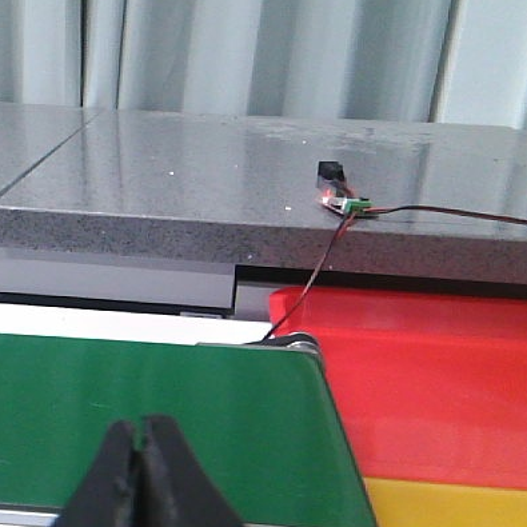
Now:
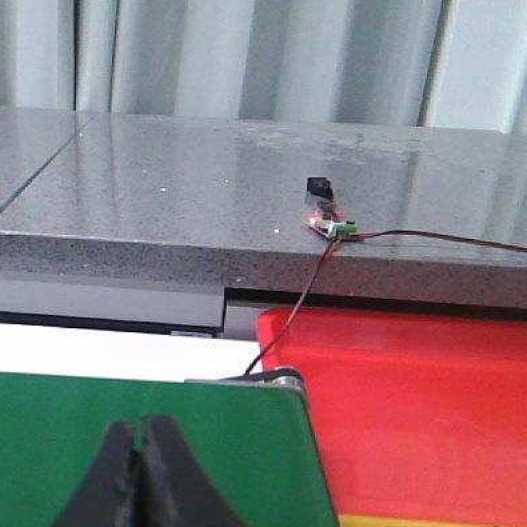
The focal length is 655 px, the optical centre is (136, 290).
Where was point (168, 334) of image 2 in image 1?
[177, 314]
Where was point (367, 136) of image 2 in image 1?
[377, 130]
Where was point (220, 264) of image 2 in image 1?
[231, 240]
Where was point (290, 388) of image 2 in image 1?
[305, 352]
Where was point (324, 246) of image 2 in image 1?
[338, 222]
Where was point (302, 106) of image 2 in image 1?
[310, 103]
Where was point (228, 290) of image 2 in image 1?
[239, 267]
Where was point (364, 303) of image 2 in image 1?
[379, 281]
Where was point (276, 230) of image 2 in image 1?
[288, 207]
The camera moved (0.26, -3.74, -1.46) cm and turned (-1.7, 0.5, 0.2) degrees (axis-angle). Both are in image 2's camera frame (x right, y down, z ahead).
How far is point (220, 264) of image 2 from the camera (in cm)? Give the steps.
Match in image 1: (231, 240)
Lens distortion: small
Corrected for the turn = (231, 240) rotated by (1.7, -0.5, -0.2) degrees = (225, 220)
Disparity in y = 220 - 264 = -44 px
Pixels from centre = 220 - 290 = -70 px
Depth = (focal length * move down - pixels from centre * move ahead) / disparity = (655 * (-3.74) - (-70) * (-1.46)) / (-44) = (-2449.7 - 102.2) / (-44) = -2551.9 / (-44) = 58.0 cm
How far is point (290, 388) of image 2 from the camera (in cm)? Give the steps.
Match in image 1: (305, 352)
Lens distortion: small
Corrected for the turn = (305, 352) rotated by (1.7, -0.5, -0.2) degrees = (299, 332)
Disparity in y = 332 - 388 = -56 px
Pixels from centre = 332 - 290 = 42 px
Depth = (focal length * move down - pixels from centre * move ahead) / disparity = (655 * (-3.74) - 42 * (-1.46)) / (-56) = (-2449.7 - (-61.32)) / (-56) = -2388.38 / (-56) = 42.6 cm
